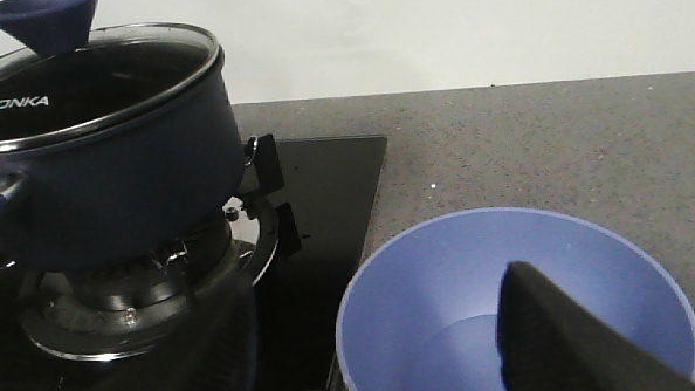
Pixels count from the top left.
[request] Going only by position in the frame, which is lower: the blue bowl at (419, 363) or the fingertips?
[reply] The blue bowl at (419, 363)
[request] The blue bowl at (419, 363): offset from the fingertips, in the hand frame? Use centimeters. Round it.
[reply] Right by 2 cm, then down by 14 cm, then forward by 15 cm
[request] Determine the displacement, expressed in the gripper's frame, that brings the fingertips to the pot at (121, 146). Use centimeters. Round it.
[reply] Left by 13 cm, then down by 3 cm, then forward by 18 cm
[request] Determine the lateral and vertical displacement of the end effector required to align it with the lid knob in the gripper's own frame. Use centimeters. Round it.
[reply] Left by 18 cm, then up by 3 cm
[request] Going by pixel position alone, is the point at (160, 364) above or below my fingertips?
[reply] Below
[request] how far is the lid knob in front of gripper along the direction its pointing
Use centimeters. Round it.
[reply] Roughly 24 cm
